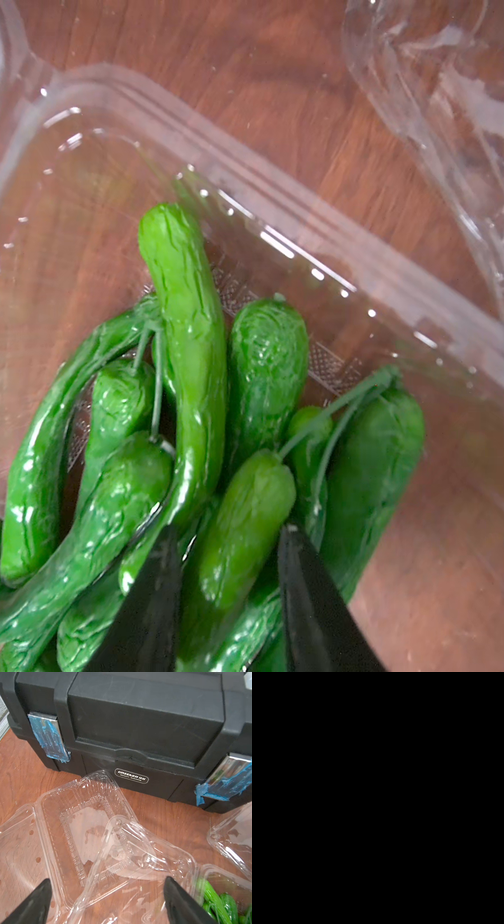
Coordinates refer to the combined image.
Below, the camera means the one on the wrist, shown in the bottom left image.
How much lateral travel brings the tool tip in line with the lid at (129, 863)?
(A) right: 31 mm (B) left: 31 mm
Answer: A
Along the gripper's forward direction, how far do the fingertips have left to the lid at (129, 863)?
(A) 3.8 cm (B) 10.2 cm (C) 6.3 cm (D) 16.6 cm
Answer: B
